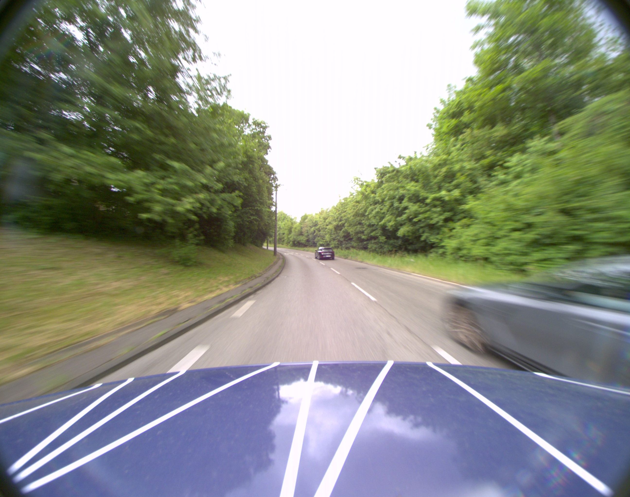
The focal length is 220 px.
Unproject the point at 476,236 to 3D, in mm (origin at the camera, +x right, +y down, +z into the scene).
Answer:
(6387, -565, 8793)

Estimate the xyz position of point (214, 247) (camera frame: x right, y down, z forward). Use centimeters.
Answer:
(-652, -25, 1416)

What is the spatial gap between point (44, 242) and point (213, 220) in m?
6.72

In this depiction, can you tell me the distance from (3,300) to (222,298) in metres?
4.00

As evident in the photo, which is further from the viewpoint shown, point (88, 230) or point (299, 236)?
point (299, 236)

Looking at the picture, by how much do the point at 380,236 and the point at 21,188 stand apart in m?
20.7

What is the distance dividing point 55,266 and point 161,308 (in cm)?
325

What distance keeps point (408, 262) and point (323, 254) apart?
11.0m

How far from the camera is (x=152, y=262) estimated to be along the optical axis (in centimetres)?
797

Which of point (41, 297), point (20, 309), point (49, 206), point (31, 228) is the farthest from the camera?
point (49, 206)

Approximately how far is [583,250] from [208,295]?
10.0 meters

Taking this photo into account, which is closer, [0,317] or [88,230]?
[0,317]

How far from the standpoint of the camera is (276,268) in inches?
623

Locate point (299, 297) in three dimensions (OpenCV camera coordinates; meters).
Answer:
(-0.56, 1.55, 7.39)

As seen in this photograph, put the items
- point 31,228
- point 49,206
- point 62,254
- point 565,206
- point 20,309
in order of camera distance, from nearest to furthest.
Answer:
point 20,309, point 565,206, point 62,254, point 31,228, point 49,206

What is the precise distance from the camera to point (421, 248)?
51.5 ft

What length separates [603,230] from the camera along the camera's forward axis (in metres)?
4.91

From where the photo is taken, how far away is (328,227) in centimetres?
3650

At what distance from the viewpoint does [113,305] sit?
16.2ft

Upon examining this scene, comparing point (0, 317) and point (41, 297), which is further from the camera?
point (41, 297)

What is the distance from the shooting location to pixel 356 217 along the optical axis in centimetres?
2454

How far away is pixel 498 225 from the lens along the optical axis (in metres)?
7.68

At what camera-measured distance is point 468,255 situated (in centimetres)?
932
